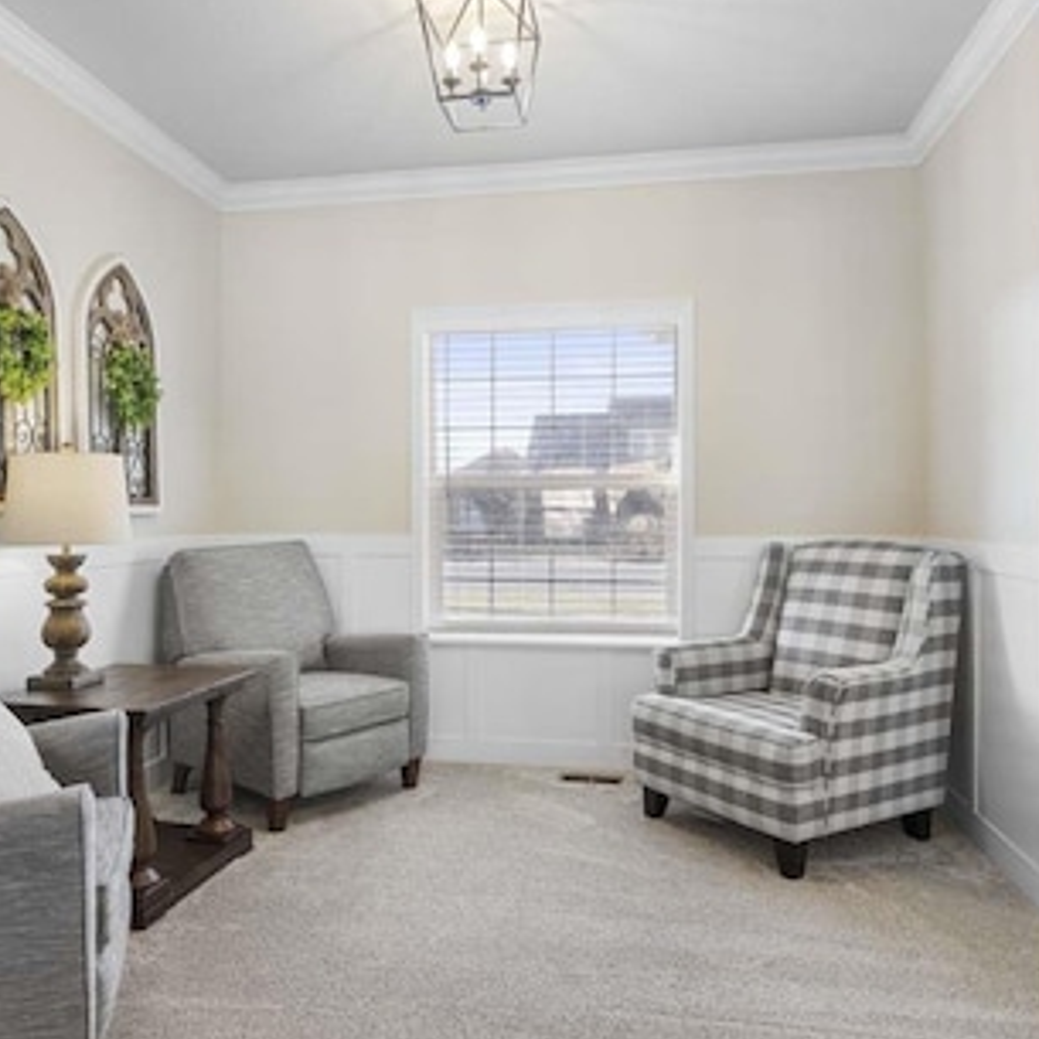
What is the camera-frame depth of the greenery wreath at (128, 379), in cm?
376.4
